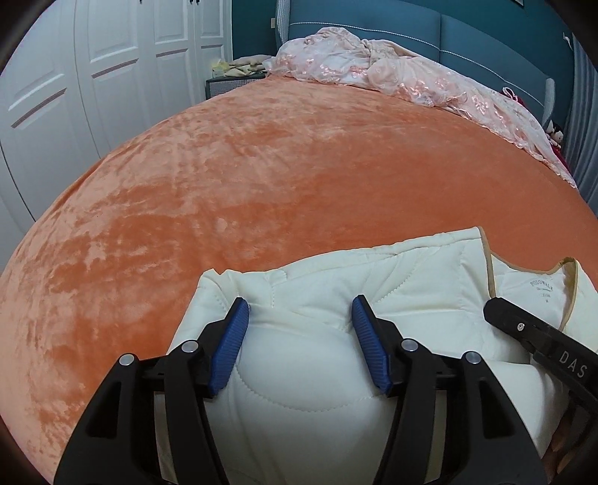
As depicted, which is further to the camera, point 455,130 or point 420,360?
point 455,130

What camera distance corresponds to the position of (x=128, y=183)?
20.8 cm

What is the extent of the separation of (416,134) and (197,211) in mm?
397

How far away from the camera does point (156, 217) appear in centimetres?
17.1

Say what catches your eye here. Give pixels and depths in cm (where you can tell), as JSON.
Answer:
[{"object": "orange bed", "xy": [262, 168], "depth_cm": 22.8}, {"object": "blue headboard", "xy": [467, 41]}, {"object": "small nightstand", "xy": [224, 84], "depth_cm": 112.2}, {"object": "cream quilted jacket", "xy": [411, 276], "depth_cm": 12.8}, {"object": "crumpled pink lace cover", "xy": [374, 71]}]

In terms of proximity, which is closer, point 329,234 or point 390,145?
point 329,234

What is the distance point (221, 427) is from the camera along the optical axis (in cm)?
6.7

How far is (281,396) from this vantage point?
8.0 centimetres

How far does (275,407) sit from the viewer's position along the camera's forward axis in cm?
7.6

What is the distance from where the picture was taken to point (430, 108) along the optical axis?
633 mm

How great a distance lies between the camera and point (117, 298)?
11.6 centimetres

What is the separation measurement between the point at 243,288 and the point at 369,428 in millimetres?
96

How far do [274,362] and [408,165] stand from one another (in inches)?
10.53

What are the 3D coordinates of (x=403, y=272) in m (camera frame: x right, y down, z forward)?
(0.064, 0.018, 0.130)

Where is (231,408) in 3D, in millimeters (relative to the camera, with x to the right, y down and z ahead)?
(-28, 69, 74)

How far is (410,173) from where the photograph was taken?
0.796 feet

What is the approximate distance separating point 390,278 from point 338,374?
67mm

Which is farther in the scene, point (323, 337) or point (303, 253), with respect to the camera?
point (303, 253)
